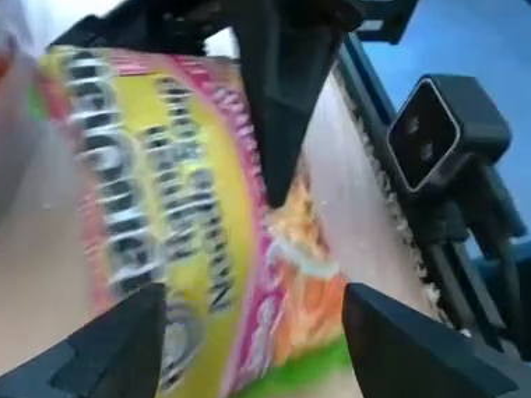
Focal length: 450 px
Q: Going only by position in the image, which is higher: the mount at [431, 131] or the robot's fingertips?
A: The mount at [431, 131].
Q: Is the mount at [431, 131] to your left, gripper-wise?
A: No.
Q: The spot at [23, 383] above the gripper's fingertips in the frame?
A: No.
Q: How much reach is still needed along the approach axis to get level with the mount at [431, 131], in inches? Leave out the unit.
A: 4.5
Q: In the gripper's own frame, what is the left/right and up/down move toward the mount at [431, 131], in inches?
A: 3.6 to the right, 0.9 up
